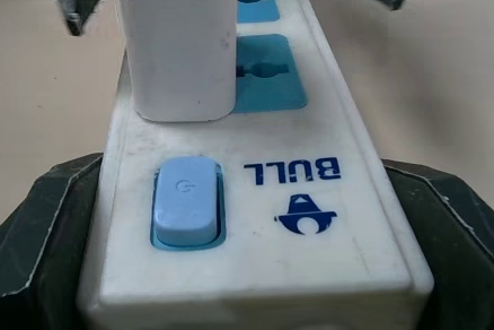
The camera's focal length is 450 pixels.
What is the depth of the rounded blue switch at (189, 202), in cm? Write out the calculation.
Physical size ≈ 1.1 cm
Edge pixels: (153, 202), (217, 202)
Size in the image = 217 - 153 = 64 px
Distance = focal length × physical size / size in the image = 450 × 1.1 / 64 = 7.7 cm
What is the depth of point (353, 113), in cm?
9.2
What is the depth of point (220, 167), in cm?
8.4
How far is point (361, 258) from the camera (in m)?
0.068
